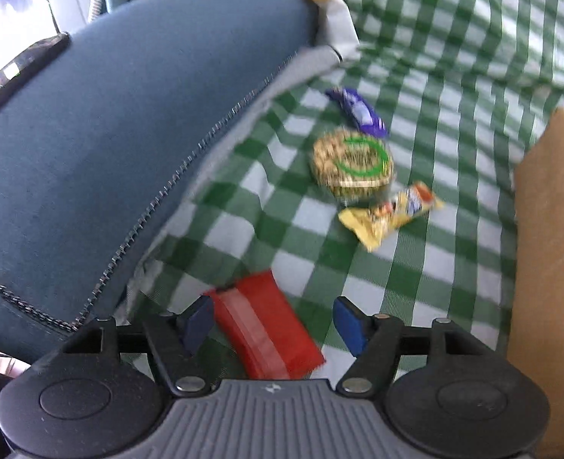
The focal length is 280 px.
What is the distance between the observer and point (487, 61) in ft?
1.054

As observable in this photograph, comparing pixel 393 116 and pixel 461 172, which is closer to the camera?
pixel 461 172

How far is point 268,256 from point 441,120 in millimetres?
296

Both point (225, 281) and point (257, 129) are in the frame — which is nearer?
point (225, 281)

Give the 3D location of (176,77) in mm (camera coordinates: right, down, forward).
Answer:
(-79, -115, 181)

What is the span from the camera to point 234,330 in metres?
0.159

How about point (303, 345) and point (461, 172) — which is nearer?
point (303, 345)

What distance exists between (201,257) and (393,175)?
0.587ft

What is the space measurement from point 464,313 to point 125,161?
0.959 feet

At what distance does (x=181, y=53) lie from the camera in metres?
0.179

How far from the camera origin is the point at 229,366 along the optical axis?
0.164 m

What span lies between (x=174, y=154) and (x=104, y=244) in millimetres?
92

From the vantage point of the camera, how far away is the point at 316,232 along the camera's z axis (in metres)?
0.237

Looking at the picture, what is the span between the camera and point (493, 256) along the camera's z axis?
0.225 m

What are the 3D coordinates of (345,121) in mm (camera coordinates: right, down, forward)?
(76, -128, 313)

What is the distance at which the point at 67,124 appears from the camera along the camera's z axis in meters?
0.130

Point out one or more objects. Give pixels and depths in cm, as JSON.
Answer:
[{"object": "yellow wrapper", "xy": [390, 215], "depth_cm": 21.7}, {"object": "purple wrapper", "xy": [358, 110], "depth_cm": 28.5}]

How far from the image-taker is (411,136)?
0.306m
